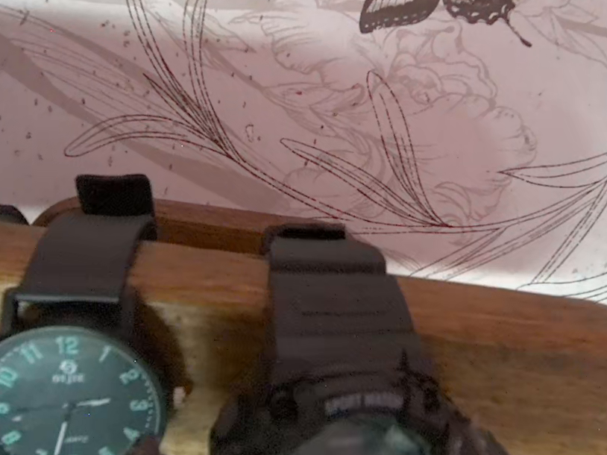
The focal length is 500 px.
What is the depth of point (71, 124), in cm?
19.2
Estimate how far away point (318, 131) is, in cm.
19.6
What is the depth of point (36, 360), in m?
0.10
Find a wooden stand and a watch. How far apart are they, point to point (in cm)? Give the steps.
Wooden stand: pixel (550, 367), depth ≈ 10.8 cm
Watch: pixel (68, 386), depth ≈ 10.1 cm
Difference across the image ≈ 10.0 cm
Depth difference = 10.8 − 10.1 = 0.7 cm
Distance = √(difference across the image² + depth difference²) = √(10.0² + 0.7²) = 10.0 cm
